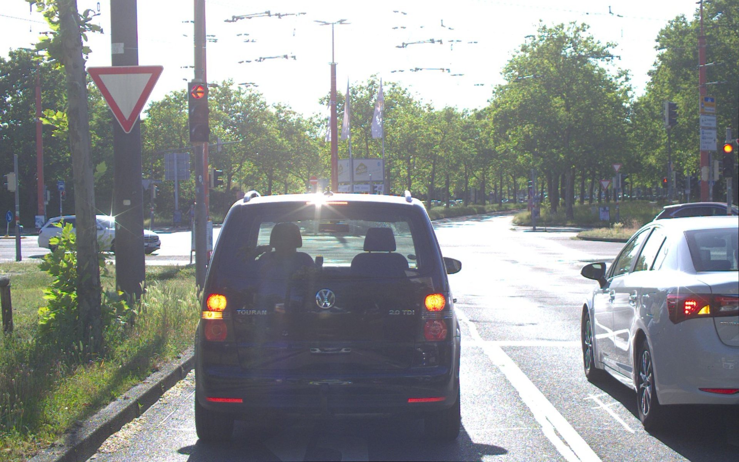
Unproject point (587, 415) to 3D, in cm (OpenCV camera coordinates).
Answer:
(165, 141, 988)

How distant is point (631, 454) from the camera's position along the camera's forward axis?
8235 mm

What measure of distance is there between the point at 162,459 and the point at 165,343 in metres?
5.05

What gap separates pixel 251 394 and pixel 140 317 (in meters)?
5.38

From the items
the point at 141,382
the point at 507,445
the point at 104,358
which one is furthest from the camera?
the point at 104,358

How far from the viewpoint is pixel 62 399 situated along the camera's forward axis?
9.02 meters

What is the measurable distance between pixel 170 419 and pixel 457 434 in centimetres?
239

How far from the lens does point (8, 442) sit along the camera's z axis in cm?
772

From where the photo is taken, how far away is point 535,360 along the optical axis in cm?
1341

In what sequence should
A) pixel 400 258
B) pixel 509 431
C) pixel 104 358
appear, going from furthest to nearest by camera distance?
1. pixel 104 358
2. pixel 509 431
3. pixel 400 258

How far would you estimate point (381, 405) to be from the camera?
793cm

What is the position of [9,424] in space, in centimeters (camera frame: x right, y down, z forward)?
(-222, 122, 819)

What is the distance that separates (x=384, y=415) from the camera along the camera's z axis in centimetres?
798

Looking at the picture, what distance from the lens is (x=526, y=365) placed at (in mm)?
13009

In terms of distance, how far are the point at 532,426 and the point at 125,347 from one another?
4382mm

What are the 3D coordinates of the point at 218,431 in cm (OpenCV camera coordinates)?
(-93, 127, 822)

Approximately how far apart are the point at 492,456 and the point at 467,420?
1.32 meters

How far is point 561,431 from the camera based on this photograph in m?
8.99

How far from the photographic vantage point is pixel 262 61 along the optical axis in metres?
33.3

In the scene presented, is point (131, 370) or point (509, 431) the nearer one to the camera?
point (509, 431)

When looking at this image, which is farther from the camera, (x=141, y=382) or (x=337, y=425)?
(x=141, y=382)

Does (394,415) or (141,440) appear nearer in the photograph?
(394,415)

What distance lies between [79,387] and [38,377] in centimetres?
41
